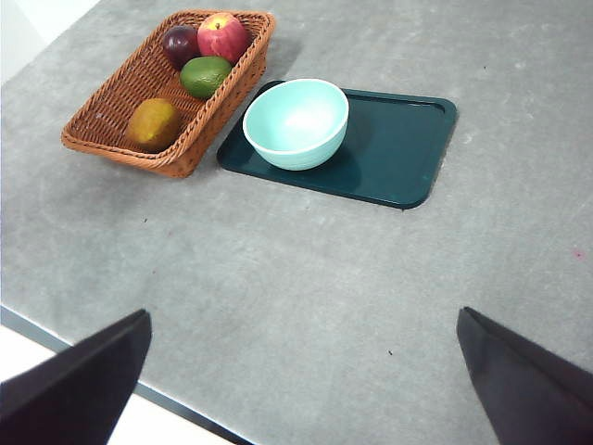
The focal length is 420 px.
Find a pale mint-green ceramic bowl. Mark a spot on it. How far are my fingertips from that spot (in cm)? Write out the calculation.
Where the fingertips would meet: at (307, 321), depth ≈ 12.3 cm
Pale mint-green ceramic bowl: at (295, 122), depth ≈ 51.3 cm
Forward = object depth - fingertip depth = 51.3 - 12.3 = 39.0 cm
Right of the fingertips ≈ -1.2 cm
Down from the fingertips ≈ -15.1 cm
Straight-line distance = √(forward² + right² + down²) = √(39.0² + (-1.2)² + (-15.1)²) = 41.8 cm
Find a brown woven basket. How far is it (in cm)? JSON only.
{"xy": [95, 130], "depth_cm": 56.4}
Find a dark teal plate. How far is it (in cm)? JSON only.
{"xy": [385, 162], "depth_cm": 47.1}
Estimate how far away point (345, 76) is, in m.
0.576
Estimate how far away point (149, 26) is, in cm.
77.4
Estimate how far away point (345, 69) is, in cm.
58.5
